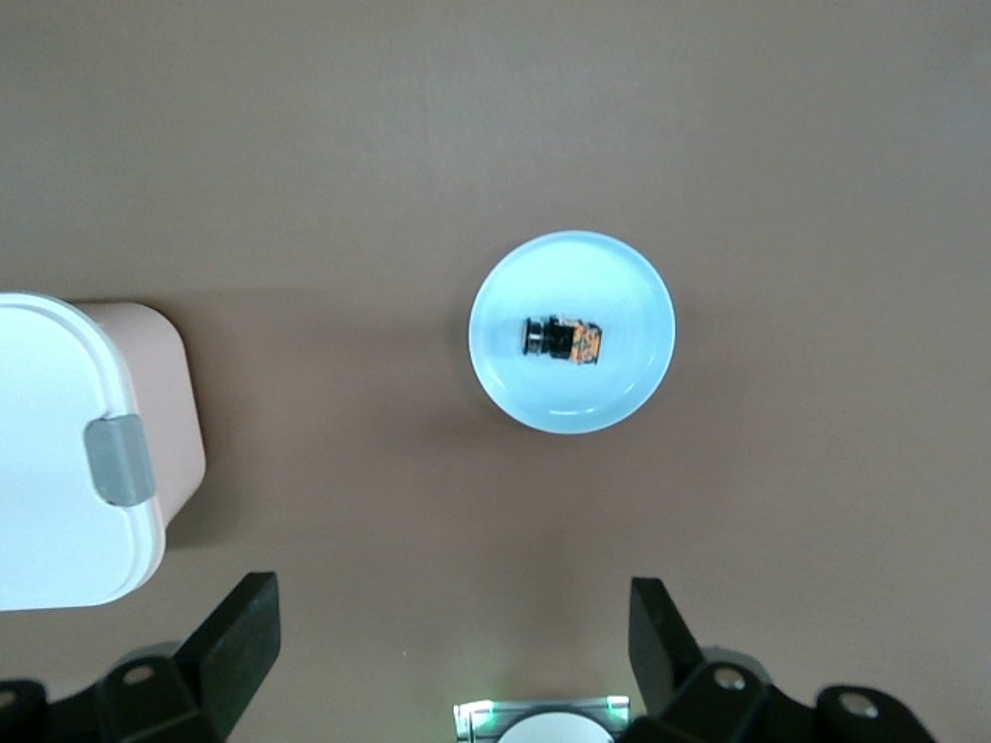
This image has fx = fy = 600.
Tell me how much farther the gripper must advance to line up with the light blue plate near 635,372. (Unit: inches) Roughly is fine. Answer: 16 in
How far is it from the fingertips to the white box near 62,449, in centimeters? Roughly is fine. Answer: 38 cm
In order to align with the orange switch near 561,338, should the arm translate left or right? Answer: right
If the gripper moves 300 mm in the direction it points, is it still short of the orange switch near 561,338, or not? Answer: yes
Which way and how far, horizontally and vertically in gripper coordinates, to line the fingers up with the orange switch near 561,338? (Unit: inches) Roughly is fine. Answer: 3 in to the right; 2 in up
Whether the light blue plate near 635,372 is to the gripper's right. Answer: yes
